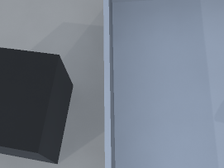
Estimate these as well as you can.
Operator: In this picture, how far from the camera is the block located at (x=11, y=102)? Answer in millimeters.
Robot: I'd say 194 millimeters.
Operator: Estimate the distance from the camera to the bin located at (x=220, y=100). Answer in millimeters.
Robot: 246 millimeters or so.
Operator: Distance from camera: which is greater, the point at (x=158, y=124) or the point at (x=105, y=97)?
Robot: The point at (x=158, y=124) lies farther out.
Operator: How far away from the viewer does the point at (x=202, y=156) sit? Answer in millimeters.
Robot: I'd estimate 234 millimeters.
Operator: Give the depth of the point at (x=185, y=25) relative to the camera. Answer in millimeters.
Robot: Depth: 264 millimeters.
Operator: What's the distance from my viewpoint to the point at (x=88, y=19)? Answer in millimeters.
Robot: The camera is 273 millimeters from the point at (x=88, y=19).
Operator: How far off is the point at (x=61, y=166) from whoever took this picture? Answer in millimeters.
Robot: It's roughly 238 millimeters from the lens.
